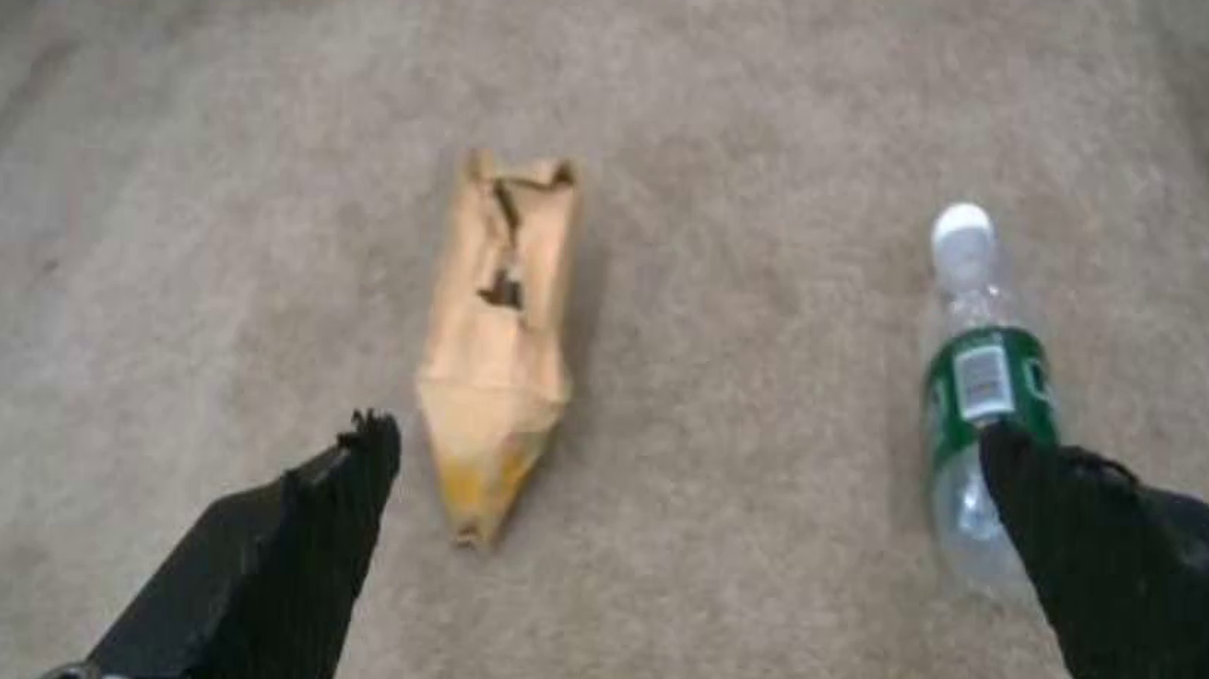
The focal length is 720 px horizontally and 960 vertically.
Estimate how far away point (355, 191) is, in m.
0.543
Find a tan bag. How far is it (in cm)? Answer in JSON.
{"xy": [494, 379], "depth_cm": 37.5}
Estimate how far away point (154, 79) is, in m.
0.656
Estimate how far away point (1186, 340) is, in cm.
38.9
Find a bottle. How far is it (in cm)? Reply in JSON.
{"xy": [987, 375], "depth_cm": 32.1}
